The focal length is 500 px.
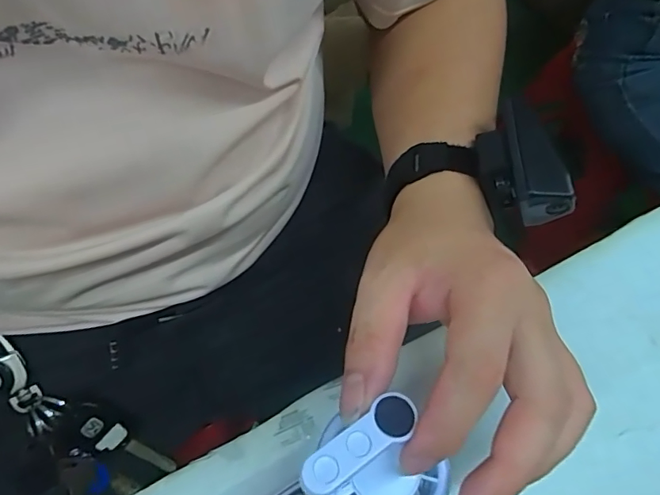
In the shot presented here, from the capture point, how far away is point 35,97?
0.230 m

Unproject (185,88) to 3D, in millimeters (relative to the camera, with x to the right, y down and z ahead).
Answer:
(-75, -83, 259)

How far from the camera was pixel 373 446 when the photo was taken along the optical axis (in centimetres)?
18.5

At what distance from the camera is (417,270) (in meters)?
0.218

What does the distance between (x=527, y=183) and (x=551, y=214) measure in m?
0.023

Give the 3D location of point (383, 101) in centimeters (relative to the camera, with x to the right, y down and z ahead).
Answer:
(3.8, -10.4, 34.8)

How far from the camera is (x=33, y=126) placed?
23.6 centimetres

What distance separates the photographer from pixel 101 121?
0.251 meters

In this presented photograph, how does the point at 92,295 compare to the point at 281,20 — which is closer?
the point at 281,20

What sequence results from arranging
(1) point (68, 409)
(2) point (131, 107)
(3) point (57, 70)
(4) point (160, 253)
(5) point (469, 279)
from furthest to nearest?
(1) point (68, 409) > (4) point (160, 253) > (2) point (131, 107) > (3) point (57, 70) > (5) point (469, 279)

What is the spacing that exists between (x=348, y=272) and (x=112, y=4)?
0.259m

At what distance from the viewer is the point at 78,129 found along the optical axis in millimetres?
248

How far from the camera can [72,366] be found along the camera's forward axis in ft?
1.103

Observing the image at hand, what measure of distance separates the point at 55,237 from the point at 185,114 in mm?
91

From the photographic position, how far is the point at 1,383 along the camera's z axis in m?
0.329

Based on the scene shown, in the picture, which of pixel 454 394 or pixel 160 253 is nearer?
pixel 454 394

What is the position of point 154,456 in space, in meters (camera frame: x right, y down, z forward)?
(-0.133, 0.158, 0.387)

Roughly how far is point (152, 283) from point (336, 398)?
12.8 cm

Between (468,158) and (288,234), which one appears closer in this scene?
(468,158)

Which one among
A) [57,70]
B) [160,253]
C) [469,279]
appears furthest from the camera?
[160,253]

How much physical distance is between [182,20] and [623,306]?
12.20 inches

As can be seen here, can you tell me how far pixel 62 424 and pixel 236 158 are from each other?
0.220m

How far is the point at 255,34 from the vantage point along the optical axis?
0.230 metres
